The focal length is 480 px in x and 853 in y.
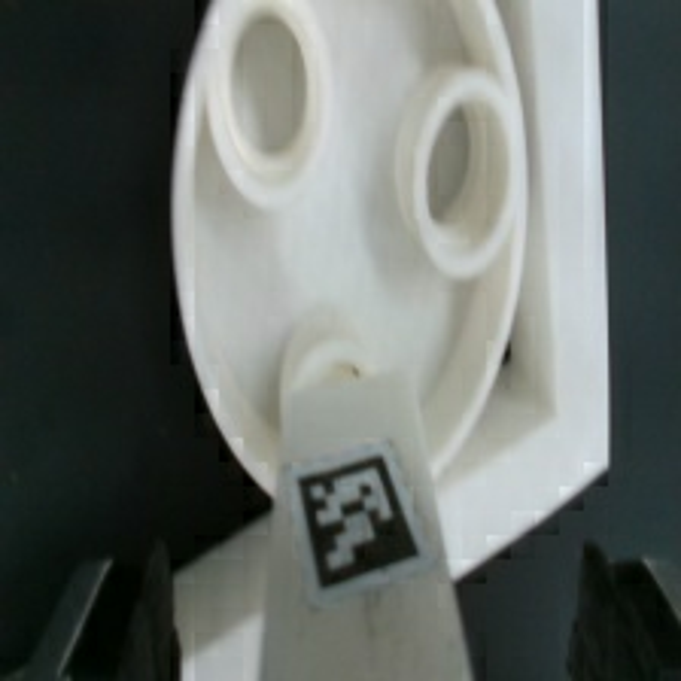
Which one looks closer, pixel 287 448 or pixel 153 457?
pixel 287 448

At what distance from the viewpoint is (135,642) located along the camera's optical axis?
73 mm

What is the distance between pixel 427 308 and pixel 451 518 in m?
0.041

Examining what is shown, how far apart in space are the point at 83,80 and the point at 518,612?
201mm

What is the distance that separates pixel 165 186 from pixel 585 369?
0.140 metres

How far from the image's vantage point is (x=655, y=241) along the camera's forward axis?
0.626ft

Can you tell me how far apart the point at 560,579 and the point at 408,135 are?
0.138 m

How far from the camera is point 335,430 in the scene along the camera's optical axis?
115 millimetres

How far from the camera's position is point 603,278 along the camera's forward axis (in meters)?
0.155

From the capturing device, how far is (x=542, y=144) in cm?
14.2

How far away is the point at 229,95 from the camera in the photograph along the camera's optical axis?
133mm

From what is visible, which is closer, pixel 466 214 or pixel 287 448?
pixel 287 448

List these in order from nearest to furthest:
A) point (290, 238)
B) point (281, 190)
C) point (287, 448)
1. point (287, 448)
2. point (281, 190)
3. point (290, 238)

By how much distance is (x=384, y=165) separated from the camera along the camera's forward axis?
15.5 centimetres

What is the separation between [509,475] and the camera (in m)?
0.162

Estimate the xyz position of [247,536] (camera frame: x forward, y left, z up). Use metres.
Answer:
(0.176, 0.036, -0.042)

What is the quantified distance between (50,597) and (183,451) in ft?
0.180

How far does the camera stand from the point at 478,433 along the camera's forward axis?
168 mm

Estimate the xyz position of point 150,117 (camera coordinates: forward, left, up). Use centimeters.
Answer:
(14.7, 5.9, 3.7)

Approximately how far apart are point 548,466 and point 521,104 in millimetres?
70

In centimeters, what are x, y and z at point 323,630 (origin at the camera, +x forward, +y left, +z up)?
(8.3, 0.4, -2.9)

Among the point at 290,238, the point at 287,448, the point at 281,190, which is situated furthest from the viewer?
the point at 290,238
